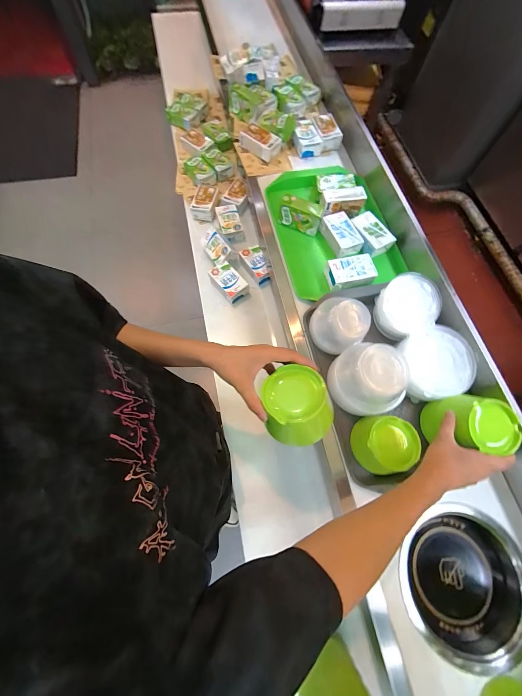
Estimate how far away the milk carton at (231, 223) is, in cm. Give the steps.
Endpoints: (225, 204), (234, 243)
Real size ≈ 12.3 cm
Size in the image = √((234 − 225)² + (243 − 204)²) = 40 px
Focal length ≈ 270 px
Depth = focal length × real size ÷ size in the image = 270 × 12.3 ÷ 40 = 83.0 cm
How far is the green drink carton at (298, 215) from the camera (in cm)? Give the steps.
Endpoints: (280, 205), (321, 219)
Real size ≈ 11.1 cm
Size in the image = √((321 − 280)² + (219 − 205)²) = 43 px
Depth = focal length × real size ÷ size in the image = 270 × 11.1 ÷ 43 = 69.7 cm
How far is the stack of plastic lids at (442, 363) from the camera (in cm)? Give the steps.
Endpoints: (397, 349), (472, 349)
Real size ≈ 15.3 cm
Size in the image = 472 − 397 = 75 px
Depth = focal length × real size ÷ size in the image = 270 × 15.3 ÷ 75 = 55.1 cm
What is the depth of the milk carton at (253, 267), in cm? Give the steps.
Endpoints: (247, 248), (263, 284)
Real size ≈ 11.5 cm
Size in the image = √((263 − 247)² + (284 − 248)²) = 39 px
Depth = focal length × real size ÷ size in the image = 270 × 11.5 ÷ 39 = 79.6 cm
